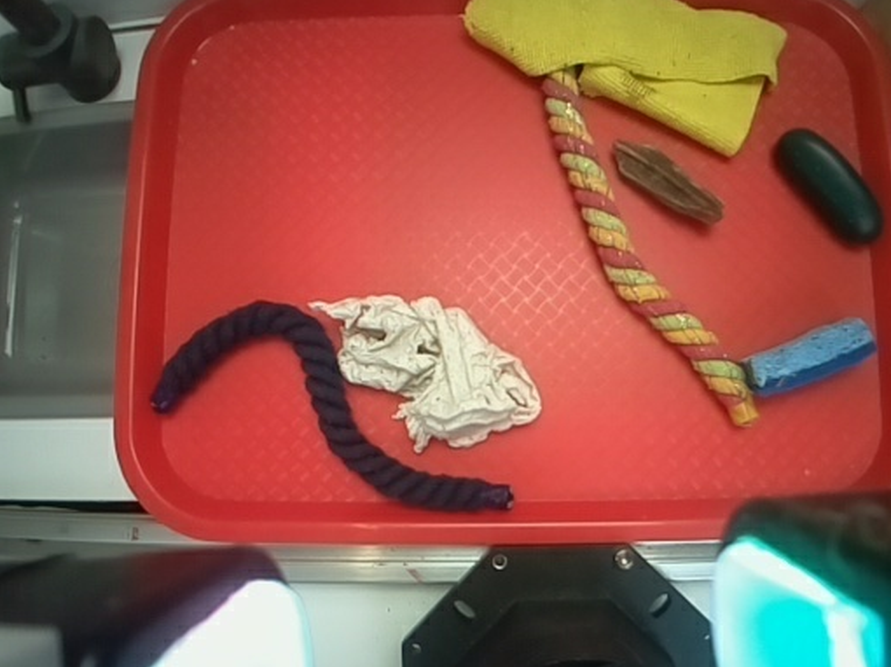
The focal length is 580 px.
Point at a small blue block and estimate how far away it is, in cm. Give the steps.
Location: (808, 357)
Edge pixels: (801, 336), (820, 381)
Apparent size = √((820 - 801)² + (381 - 336)²) = 49 px
Physical size ≈ 2.4 cm
Depth = focal length × physical size / apparent size = 580 × 2.4 / 49 = 28.4 cm
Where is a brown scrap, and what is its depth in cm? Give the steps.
Location: (668, 184)
Edge pixels: (614, 147), (720, 217)
Apparent size = √((720 - 614)² + (217 - 147)²) = 127 px
Physical size ≈ 6.4 cm
Depth = focal length × physical size / apparent size = 580 × 6.4 / 127 = 29.2 cm
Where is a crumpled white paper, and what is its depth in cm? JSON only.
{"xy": [439, 372], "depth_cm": 26.8}
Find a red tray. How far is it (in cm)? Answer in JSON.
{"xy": [299, 112], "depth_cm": 29.4}
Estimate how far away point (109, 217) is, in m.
0.30
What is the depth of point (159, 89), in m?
0.29
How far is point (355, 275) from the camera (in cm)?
28.6
